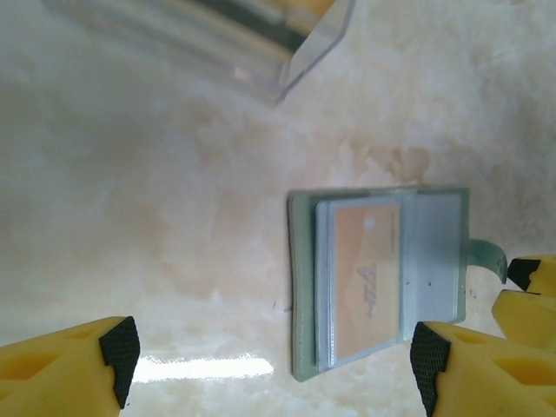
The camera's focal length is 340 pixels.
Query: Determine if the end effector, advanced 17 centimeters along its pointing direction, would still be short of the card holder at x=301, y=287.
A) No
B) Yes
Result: A
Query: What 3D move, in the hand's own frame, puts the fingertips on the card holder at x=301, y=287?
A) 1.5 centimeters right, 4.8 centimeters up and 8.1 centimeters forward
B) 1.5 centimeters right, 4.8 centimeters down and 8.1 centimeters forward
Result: B
